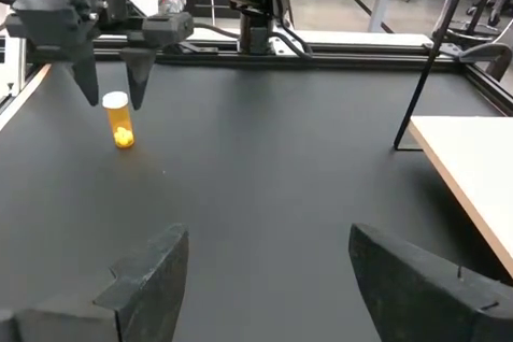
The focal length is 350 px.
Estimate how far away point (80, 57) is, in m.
0.355
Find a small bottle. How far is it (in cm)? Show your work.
Pixel: (115, 100)
Edge pixels: (114, 91), (122, 148)
Size in pixels = √((122 − 114)² + (148 − 91)²) = 58 px
Real size ≈ 6.5 cm
Distance = focal length × real size / size in pixels = 350 × 6.5 / 58 = 39.2 cm
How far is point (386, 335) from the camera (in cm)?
8.5
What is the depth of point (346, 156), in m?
0.417
